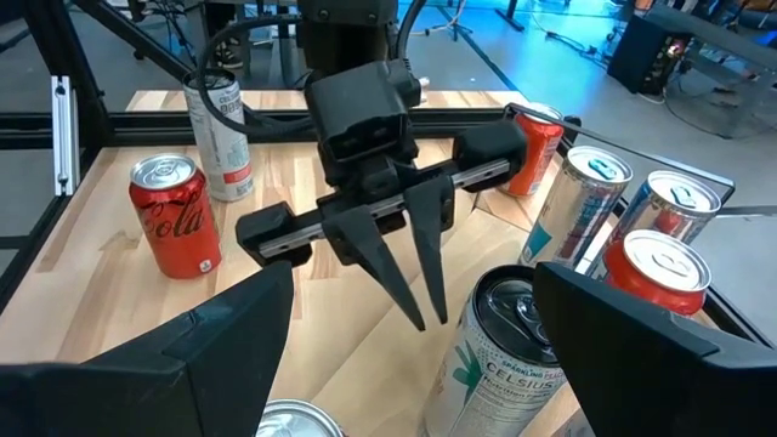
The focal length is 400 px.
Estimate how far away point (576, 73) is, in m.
3.230
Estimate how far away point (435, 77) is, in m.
2.922
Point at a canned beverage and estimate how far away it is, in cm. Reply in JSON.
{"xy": [651, 266], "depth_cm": 25.7}
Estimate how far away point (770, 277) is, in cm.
165.7
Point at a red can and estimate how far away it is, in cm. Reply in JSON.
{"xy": [168, 194], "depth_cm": 34.0}
